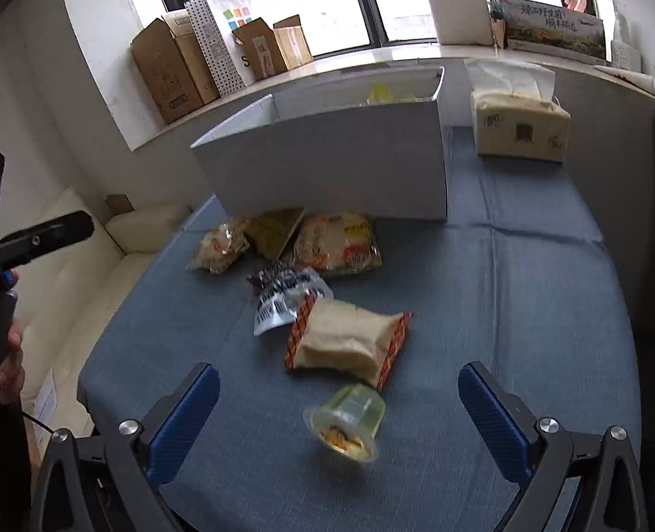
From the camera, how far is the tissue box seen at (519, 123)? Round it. 27 cm
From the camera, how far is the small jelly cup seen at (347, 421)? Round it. 12 cm
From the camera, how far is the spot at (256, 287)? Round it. 26 cm
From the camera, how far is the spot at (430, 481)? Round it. 12 cm
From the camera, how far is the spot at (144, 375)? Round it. 23 cm
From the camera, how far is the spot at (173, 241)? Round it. 41 cm
